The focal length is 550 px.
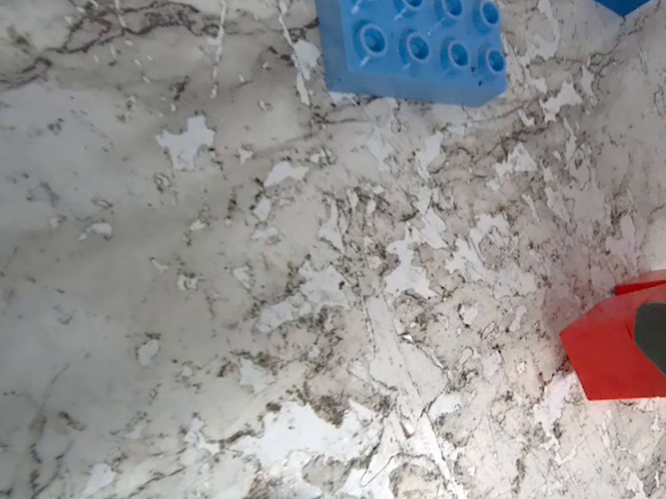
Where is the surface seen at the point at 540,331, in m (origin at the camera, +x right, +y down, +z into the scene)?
(0.091, 0.033, 0.229)

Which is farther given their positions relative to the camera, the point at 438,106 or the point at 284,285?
the point at 438,106

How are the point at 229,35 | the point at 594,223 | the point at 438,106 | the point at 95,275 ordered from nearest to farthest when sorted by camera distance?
the point at 95,275, the point at 229,35, the point at 438,106, the point at 594,223

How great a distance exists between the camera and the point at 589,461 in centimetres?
23.1

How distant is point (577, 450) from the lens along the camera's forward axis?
230 mm

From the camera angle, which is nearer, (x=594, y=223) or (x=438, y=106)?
(x=438, y=106)

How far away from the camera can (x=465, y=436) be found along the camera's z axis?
0.211 m

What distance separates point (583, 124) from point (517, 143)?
0.143 feet

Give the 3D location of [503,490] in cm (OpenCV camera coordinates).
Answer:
(6.9, 9.4, 21.4)

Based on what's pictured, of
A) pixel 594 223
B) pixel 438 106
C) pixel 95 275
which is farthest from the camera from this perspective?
pixel 594 223

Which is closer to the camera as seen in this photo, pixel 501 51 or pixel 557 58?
pixel 501 51

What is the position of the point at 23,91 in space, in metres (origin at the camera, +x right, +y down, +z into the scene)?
(-0.074, -0.036, 0.180)

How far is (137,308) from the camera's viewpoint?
0.594ft

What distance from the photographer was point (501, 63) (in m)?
0.208

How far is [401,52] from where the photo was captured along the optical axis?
196 mm

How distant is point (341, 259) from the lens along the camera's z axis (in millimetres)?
204

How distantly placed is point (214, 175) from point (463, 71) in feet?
0.294

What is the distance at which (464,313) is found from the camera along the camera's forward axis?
0.714 feet

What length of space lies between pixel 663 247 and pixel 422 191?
14.8 cm

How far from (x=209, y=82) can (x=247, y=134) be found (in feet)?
0.055

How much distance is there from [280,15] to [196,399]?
4.69 inches

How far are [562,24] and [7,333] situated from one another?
0.773 ft

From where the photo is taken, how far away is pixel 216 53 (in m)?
0.198
